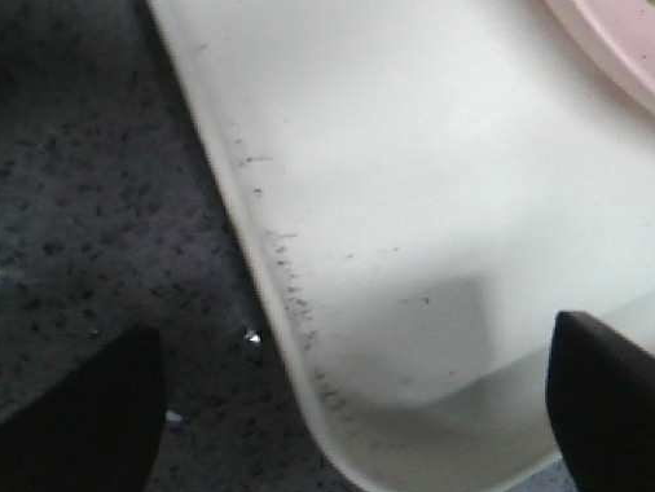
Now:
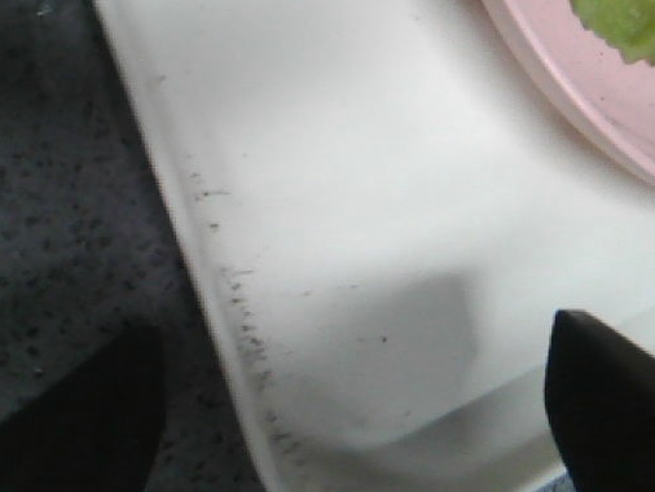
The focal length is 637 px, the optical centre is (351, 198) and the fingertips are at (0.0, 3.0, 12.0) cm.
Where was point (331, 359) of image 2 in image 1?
[375, 320]
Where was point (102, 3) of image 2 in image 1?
out of view
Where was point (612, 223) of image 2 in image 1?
[652, 187]
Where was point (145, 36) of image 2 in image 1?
[186, 6]
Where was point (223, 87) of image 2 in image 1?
[264, 54]
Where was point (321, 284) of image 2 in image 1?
[363, 246]
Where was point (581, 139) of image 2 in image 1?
[625, 98]
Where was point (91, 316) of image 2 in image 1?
[143, 279]
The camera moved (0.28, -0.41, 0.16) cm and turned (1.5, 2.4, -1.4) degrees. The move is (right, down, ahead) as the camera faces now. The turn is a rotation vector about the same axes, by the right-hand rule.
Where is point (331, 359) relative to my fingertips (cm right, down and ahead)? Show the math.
Same point in image 1: (375, 320)
Lens distortion: small
With the camera's turn undone = (375, 320) rotated by (-1.5, -2.4, 1.4) degrees = (345, 338)
Shift in y = 338 - 359 = -21 px
Pixels from centre = 338 - 198 = 140 px
Depth = (focal length * move down - pixels from centre * move ahead) / shift = (637 * (-0.41) - 140 * 0.16) / (-21) = (-261.17 - 22.4) / (-21) = -283.57 / (-21) = 13.5 cm
Right of the camera = (x - centre x) * depth / focal length = (331 - 351) * 13.5 / 637 = -0.4 cm
Down from the camera = (y - centre y) * depth / focal length = (359 - 198) * 13.5 / 637 = 3.4 cm
From the fingertips = (right, down, depth) - fingertips = (-0.4, 3.4, 13.5) - (0.0, 3.0, 12.0) = (-0.4, 0.4, 1.5) cm
Would the fingertips close on that exact spot? maybe
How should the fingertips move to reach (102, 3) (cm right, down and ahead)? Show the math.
Same point in image 1: out of view, so can't triangulate
Estimated depth ~ 12.2 cm
Right of the camera = (x - centre x) * depth / focal length = (102 - 351) * 12.2 / 637 = -4.8 cm
Down from the camera = (y - centre y) * depth / focal length = (3 - 198) * 12.2 / 637 = -3.7 cm
From the fingertips = (right, down, depth) - fingertips = (-4.8, -3.7, 12.2) - (0.0, 3.0, 12.0) = (-4.8, -6.7, 0.2) cm
Would the fingertips close on that exact spot? no
